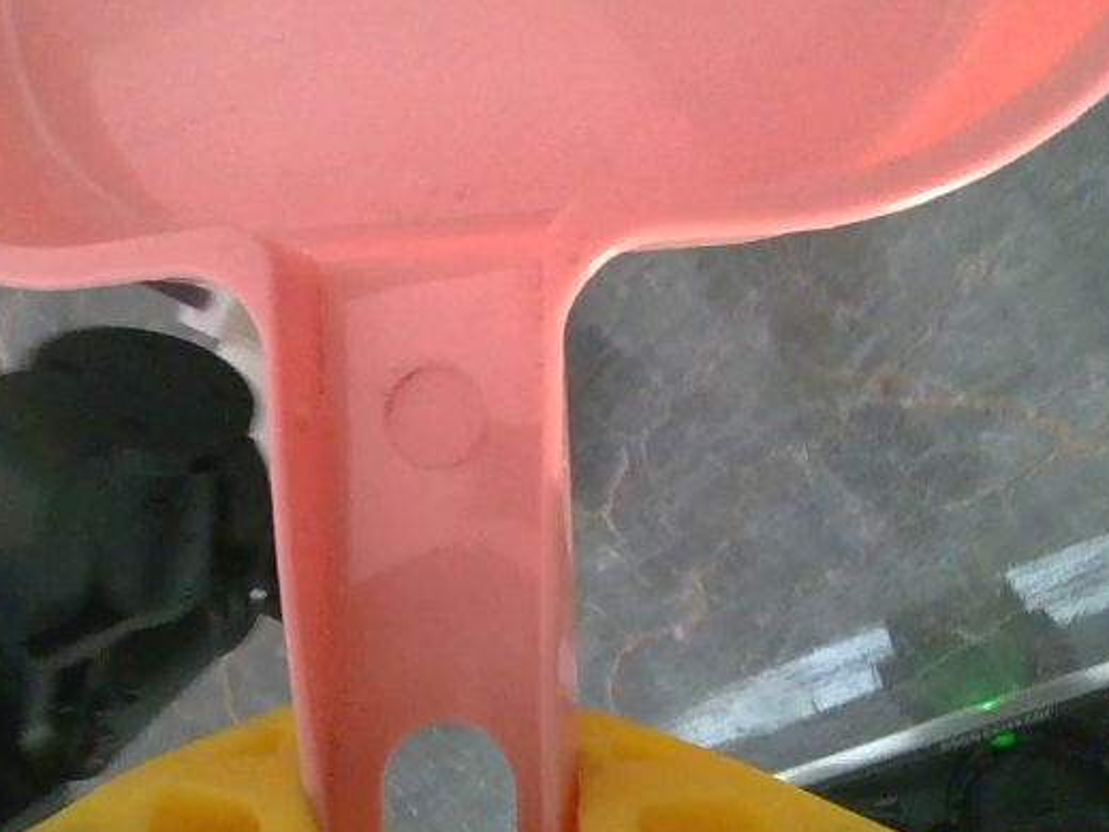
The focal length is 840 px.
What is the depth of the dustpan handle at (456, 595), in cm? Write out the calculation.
Real span ≈ 2.4 cm
Edges: (286, 600), (570, 593)
Apparent span = √((570 − 286)² + (600 − 593)²) = 284 px
Distance from the camera = focal length × real span / apparent span = 840 × 2.4 / 284 = 7.1 cm
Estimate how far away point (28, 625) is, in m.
0.20
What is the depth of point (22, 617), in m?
0.20
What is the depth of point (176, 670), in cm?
25.0
